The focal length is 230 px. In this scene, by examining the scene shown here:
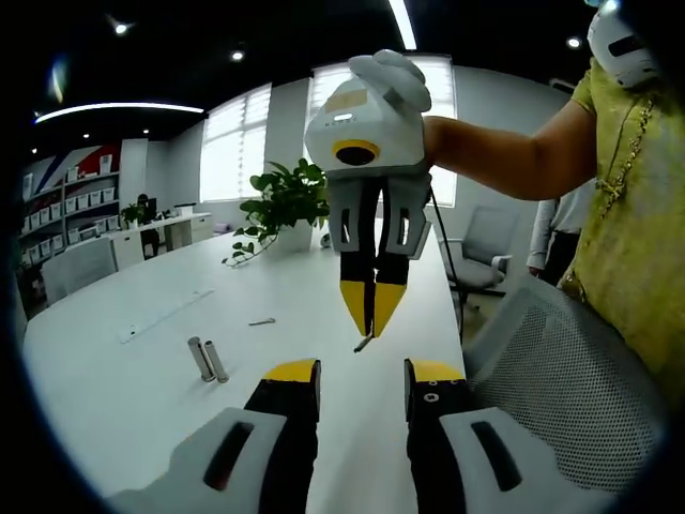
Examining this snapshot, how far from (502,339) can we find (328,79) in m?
3.055

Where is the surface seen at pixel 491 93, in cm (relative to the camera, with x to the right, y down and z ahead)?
(142.3, -179.8, 161.6)

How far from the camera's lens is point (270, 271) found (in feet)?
2.098

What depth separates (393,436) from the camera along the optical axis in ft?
0.605

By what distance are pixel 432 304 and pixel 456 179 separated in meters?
1.970

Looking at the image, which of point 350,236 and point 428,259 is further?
point 428,259

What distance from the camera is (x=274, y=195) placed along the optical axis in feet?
2.469

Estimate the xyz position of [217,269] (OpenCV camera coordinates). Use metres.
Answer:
(-0.459, 0.027, 0.629)

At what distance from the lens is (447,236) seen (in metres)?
2.201

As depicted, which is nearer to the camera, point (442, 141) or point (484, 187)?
point (442, 141)

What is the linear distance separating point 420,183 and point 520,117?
2647 mm

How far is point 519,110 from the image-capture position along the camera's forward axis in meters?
1.556

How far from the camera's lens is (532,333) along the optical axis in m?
0.208

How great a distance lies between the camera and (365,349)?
1.090 feet

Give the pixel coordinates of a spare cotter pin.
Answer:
(264,321)

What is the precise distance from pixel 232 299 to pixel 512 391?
1.796 feet

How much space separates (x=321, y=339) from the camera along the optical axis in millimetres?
352

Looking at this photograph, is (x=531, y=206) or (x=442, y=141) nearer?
(x=442, y=141)
